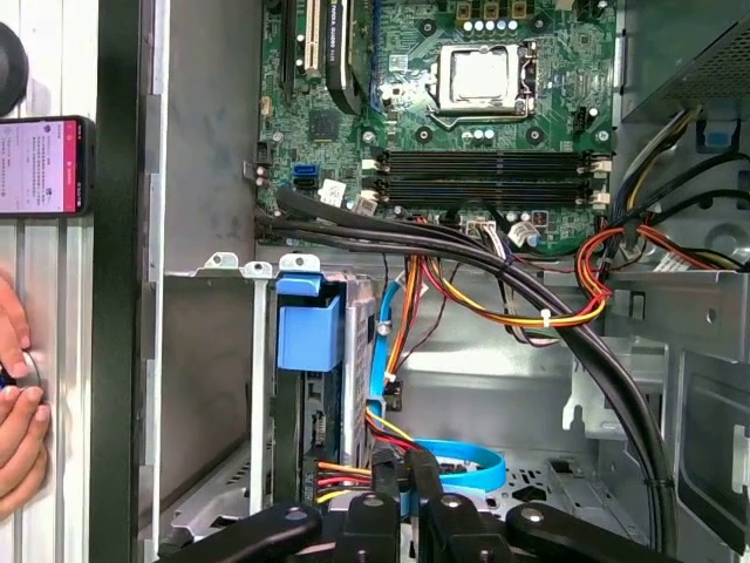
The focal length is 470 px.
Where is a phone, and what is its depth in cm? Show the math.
Pixel: (41, 163)
Endpoints: (48, 116), (48, 216)
Size in the image = 216 - 116 = 100 px
Actual size ≈ 8.0 cm
Distance = focal length * actual size / size in the image = 470 * 8.0 / 100 = 37.6 cm
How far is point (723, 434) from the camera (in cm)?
17.9
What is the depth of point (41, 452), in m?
0.383
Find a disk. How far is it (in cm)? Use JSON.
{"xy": [313, 351], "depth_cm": 19.2}
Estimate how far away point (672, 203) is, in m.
0.311
